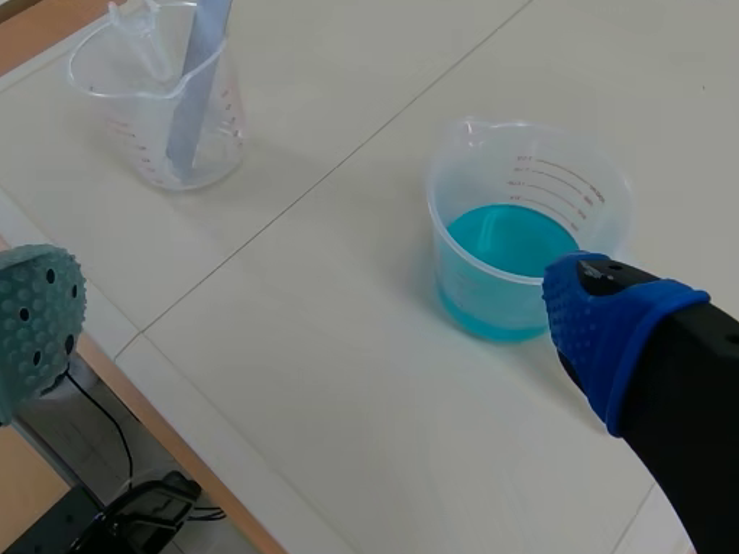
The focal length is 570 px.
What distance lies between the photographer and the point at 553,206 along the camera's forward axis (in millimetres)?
307

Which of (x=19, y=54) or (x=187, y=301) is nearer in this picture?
(x=187, y=301)

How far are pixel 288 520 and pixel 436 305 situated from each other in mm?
135

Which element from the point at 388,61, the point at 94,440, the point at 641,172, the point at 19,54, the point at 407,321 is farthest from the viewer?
the point at 94,440

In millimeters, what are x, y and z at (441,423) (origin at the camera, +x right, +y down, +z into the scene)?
(37, 74, 290)

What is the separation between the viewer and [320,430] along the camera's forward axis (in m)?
0.29

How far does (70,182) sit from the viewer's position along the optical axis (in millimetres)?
382

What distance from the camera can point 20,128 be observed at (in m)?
0.41

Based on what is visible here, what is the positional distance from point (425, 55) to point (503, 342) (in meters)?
0.24

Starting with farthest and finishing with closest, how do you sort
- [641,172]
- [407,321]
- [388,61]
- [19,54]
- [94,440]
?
[94,440] → [19,54] → [388,61] → [641,172] → [407,321]

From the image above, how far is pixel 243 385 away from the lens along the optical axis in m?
0.30

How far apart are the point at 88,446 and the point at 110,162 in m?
1.02

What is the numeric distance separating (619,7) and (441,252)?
0.32 meters

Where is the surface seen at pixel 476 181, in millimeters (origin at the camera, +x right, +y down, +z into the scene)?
(57, -51, 300)

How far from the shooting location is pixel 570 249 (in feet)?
1.01

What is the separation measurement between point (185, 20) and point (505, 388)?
0.947 ft

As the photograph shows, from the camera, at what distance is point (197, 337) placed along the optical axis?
1.049 feet

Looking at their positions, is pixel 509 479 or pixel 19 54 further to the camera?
pixel 19 54

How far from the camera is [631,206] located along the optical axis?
259mm

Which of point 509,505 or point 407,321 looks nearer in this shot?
point 509,505

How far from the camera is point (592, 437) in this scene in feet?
0.93

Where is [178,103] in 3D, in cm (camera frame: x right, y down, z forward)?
(-10.2, -9.3, 29.7)

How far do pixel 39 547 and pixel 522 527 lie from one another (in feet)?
1.30
